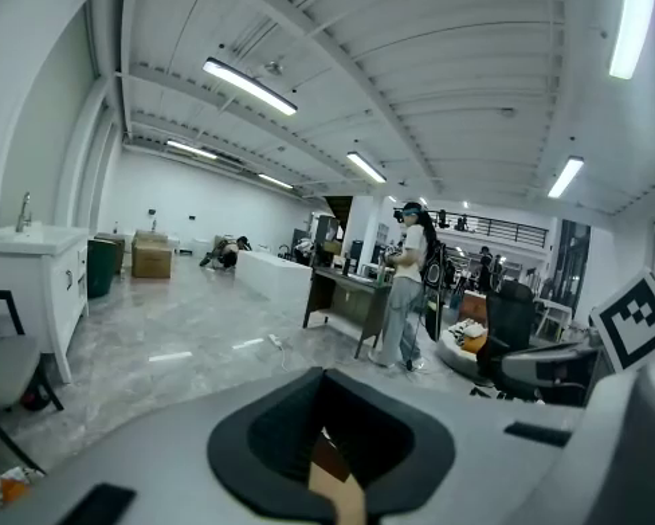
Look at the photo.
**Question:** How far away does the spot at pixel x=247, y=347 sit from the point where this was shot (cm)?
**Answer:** 164.1

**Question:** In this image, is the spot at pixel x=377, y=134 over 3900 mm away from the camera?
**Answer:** no

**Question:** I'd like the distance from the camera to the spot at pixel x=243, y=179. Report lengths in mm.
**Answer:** 4884

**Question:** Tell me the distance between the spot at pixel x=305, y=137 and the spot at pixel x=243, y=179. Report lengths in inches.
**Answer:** 89.3

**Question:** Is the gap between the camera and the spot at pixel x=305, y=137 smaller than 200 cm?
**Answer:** no

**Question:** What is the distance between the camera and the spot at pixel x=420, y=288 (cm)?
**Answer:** 166.3

